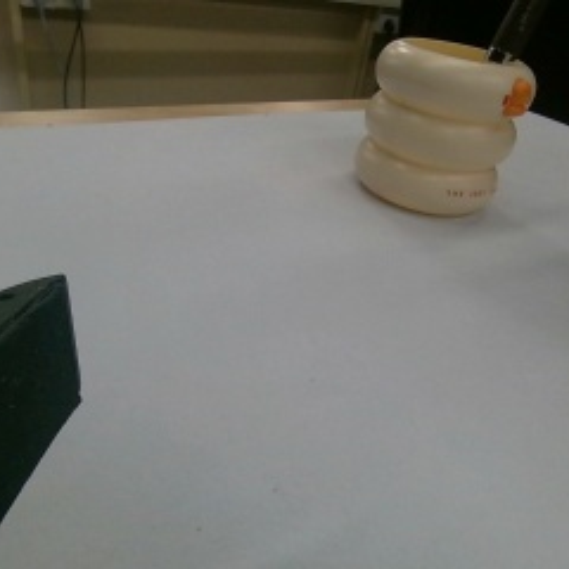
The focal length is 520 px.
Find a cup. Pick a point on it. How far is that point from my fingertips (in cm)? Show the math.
Where the fingertips would meet: at (322, 314), depth ≈ 11.2 cm
Cup: at (446, 103), depth ≈ 30.7 cm
Ahead = object depth − fingertip depth = 30.7 − 11.2 = 19.5 cm
Right of the fingertips ≈ 9.4 cm
Down from the fingertips ≈ -11.5 cm
Distance = √(ahead² + right² + down²) = √(19.5² + 9.4² + (-11.5)²) = 24.5 cm
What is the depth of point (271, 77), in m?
1.72
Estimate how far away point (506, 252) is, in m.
0.32
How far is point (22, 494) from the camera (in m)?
0.14
